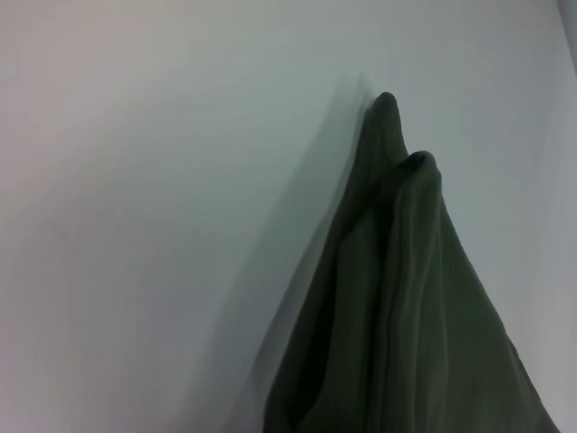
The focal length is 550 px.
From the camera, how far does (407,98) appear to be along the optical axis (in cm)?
31.7

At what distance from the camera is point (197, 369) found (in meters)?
0.162

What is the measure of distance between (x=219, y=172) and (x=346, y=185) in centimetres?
8.3

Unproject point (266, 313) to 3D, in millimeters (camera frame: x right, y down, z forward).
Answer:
(-6, 33, 191)

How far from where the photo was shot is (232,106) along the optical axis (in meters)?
0.191

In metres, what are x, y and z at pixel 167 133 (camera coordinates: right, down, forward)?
(-0.035, -0.026, 0.165)

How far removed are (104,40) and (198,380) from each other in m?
0.100

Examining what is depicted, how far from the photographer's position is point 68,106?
0.139 metres

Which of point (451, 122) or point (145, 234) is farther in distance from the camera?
point (451, 122)

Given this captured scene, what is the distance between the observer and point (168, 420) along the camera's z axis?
0.496ft

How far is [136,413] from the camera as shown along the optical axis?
0.144 meters

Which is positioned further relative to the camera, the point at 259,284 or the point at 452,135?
the point at 452,135

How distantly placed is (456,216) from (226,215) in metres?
0.216

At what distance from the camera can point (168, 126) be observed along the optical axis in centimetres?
16.6

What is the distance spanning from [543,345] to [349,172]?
1.081ft

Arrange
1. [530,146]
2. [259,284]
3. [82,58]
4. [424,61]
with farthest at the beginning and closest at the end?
[530,146] > [424,61] > [259,284] > [82,58]

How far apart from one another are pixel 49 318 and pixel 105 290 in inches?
0.65

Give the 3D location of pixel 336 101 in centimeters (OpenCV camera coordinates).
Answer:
(2.5, -5.4, 25.1)

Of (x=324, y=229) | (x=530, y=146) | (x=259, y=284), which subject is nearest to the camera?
(x=259, y=284)

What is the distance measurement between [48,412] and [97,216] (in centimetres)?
4.8

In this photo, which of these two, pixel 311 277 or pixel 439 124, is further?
pixel 439 124

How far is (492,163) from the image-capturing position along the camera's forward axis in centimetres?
43.6

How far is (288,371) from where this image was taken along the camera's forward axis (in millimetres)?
197
